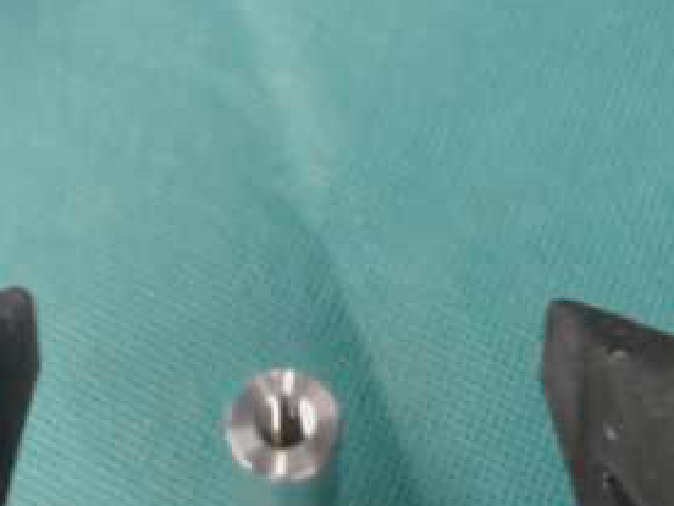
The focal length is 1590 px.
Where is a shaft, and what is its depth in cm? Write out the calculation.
Pixel: (284, 492)
Endpoints: (240, 492), (335, 492)
Apparent size = 335 − 240 = 95 px
Actual size ≈ 1.0 cm
Distance from the camera = focal length × actual size ÷ apparent size = 1590 × 1.0 ÷ 95 = 16.7 cm
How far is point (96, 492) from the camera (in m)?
0.208
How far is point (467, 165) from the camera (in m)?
0.231
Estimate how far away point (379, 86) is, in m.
0.238
